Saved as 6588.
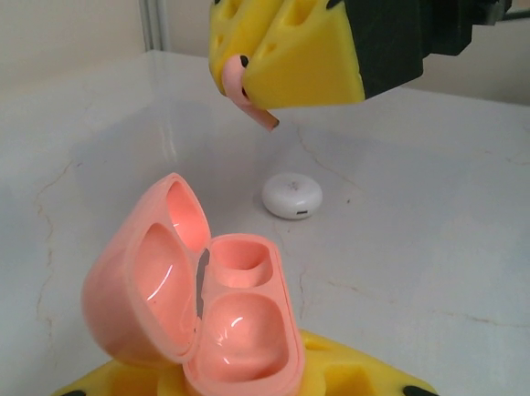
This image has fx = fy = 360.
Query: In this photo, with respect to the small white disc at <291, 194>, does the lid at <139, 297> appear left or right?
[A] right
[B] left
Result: B
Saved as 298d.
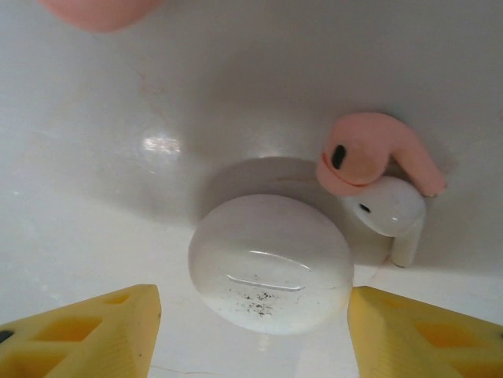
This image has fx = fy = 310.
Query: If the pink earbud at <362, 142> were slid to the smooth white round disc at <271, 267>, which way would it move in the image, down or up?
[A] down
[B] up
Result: A
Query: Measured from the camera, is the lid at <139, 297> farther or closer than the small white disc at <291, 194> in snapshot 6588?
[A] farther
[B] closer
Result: B
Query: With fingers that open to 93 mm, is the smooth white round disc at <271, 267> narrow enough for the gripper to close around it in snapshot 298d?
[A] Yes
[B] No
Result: A
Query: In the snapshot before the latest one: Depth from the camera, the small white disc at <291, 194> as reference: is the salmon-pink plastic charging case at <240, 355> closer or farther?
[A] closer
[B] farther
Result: A
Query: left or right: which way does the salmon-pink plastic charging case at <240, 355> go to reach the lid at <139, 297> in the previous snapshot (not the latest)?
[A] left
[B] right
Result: A
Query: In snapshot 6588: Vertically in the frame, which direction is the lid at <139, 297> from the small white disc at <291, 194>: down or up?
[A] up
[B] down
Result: B
